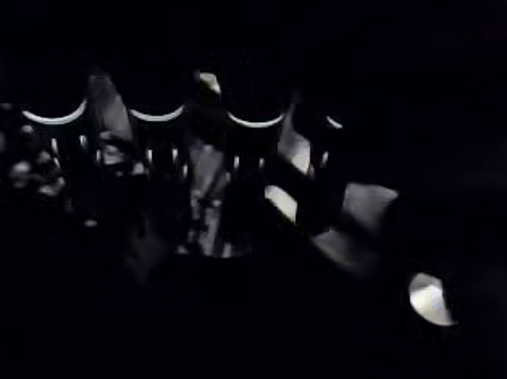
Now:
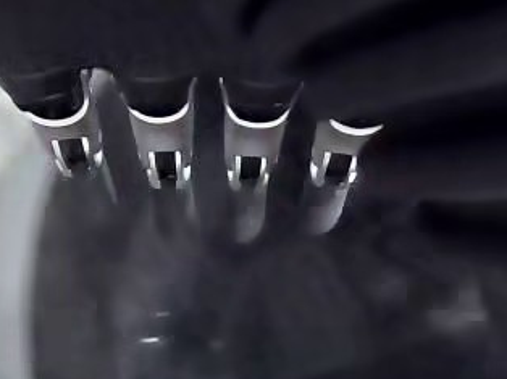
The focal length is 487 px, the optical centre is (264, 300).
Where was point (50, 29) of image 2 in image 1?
on the gripper
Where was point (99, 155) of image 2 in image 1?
on the gripper
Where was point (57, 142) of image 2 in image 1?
on the gripper
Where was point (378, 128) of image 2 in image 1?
on the gripper
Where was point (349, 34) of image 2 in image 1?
on the gripper
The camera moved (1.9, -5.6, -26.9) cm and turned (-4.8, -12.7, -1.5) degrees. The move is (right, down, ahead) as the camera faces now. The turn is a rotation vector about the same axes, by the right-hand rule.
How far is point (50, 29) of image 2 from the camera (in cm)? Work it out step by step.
In image 1: it moves with the camera, so can't triangulate
Depth ≈ 7.6 cm
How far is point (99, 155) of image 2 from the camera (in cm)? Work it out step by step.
In image 1: it moves with the camera, so can't triangulate
Depth ≈ 14.3 cm
